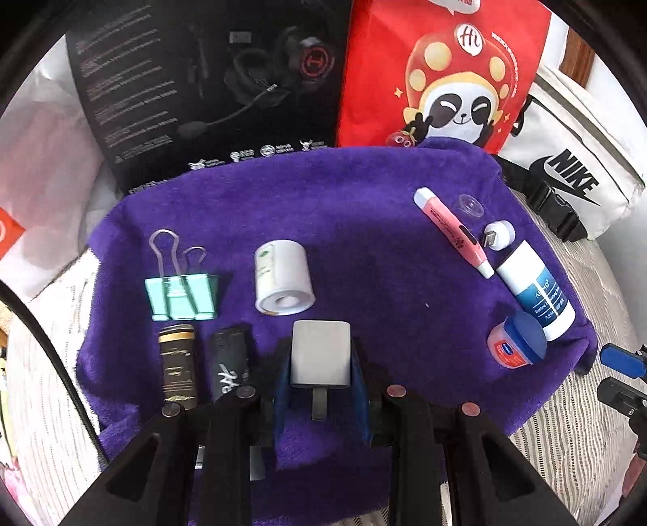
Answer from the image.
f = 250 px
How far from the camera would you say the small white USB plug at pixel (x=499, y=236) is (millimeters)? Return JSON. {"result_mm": 158}
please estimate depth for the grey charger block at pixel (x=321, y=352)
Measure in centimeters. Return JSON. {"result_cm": 10.3}
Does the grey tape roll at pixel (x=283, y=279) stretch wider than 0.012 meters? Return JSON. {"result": true}
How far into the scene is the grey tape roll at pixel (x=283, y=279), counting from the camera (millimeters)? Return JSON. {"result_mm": 119}
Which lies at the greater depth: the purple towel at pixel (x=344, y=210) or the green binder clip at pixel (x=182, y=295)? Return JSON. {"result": "purple towel"}
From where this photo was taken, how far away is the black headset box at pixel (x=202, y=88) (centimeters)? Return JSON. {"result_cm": 12.4}
